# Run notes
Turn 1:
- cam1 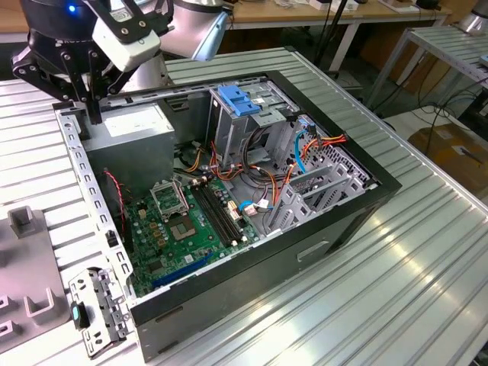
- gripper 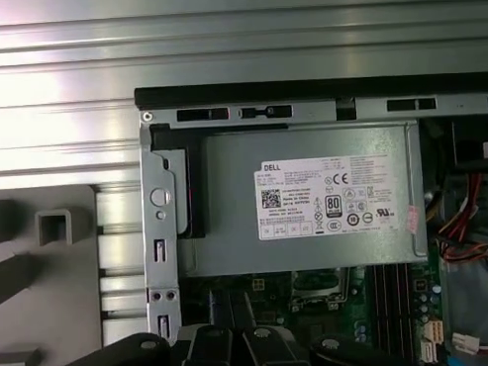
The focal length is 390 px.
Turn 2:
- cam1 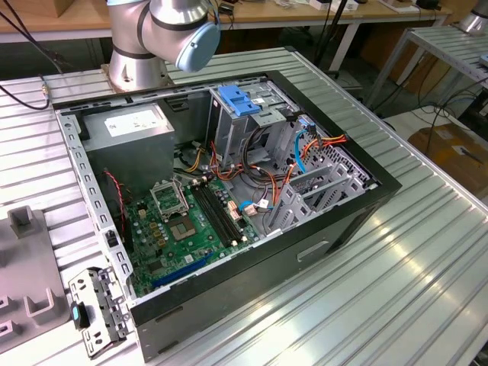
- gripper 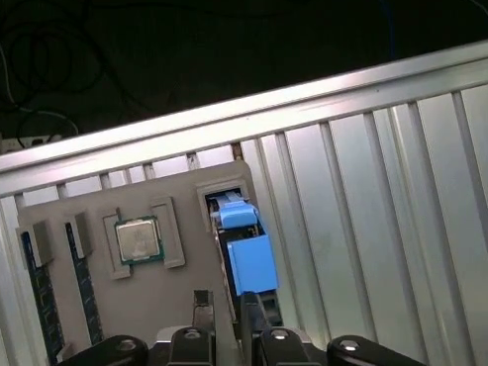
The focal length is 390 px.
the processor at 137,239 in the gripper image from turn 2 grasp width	34 mm.
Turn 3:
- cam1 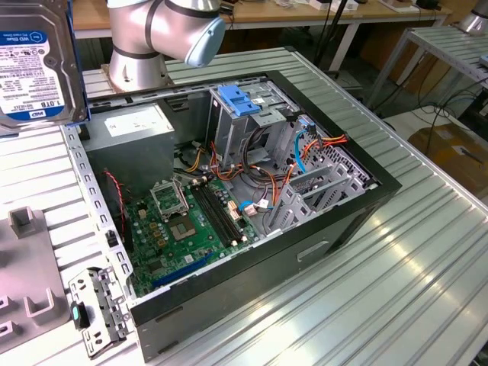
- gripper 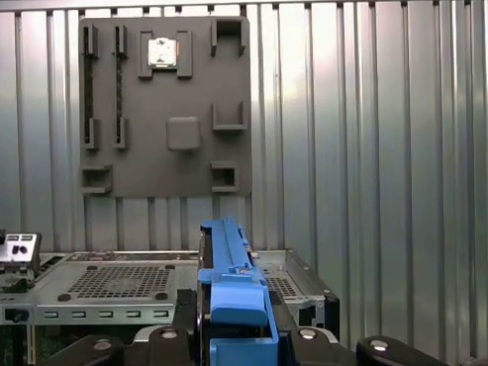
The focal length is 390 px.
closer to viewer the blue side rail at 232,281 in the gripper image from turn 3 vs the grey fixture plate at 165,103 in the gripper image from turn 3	The blue side rail.
